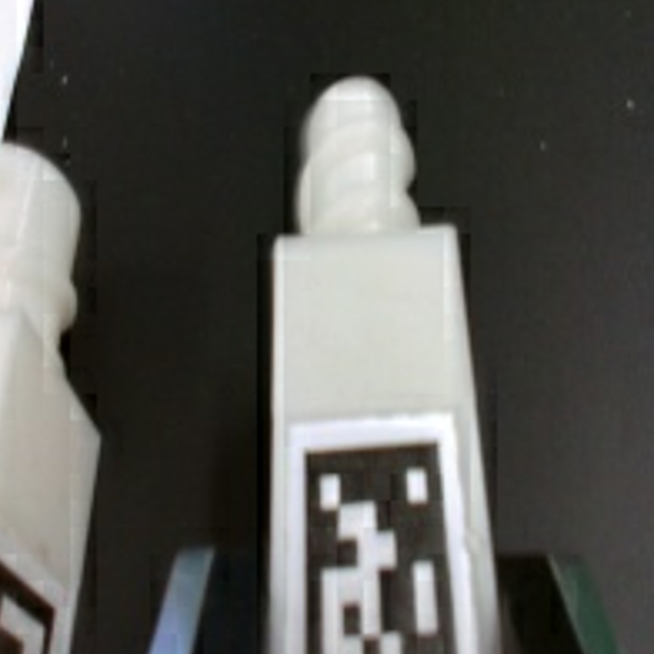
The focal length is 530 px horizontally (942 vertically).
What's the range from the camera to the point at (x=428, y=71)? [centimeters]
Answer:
13.7 centimeters
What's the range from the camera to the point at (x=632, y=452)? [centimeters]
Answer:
10.4 centimeters
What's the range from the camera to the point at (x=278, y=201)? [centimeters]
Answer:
12.9 centimeters
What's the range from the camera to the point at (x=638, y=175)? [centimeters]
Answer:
12.3 centimeters
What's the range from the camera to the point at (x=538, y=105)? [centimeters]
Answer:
13.1 centimeters
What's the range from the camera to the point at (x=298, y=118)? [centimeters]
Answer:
13.6 centimeters
